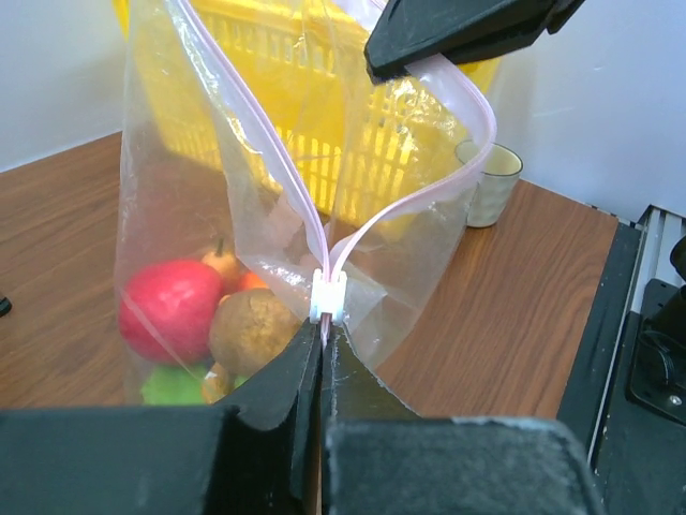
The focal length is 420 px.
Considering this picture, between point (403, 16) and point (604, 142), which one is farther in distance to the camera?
point (604, 142)

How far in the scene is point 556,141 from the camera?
26.26 inches

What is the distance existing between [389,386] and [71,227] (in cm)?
40.0

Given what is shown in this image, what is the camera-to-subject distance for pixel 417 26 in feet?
0.580

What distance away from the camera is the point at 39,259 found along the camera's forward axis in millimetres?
436

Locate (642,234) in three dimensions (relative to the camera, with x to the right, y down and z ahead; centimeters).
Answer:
(42.4, -3.8, 59.8)

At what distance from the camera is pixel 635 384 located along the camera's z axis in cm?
38.8

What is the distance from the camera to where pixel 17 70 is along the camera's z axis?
0.511 m

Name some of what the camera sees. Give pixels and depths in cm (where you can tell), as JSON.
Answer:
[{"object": "pink zipper", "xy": [294, 175]}, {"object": "small cup", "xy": [491, 182], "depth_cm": 50.1}, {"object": "red fruit", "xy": [173, 306]}]

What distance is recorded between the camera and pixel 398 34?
0.179 meters

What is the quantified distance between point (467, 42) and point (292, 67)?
0.270m

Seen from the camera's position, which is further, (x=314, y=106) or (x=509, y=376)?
(x=314, y=106)

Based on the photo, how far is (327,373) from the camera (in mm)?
100

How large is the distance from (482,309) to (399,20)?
0.337 metres

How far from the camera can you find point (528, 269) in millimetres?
508

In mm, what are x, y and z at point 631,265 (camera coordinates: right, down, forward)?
(368, 6, 539)

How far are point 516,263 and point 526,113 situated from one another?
0.297 metres

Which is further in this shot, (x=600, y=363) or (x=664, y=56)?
(x=664, y=56)
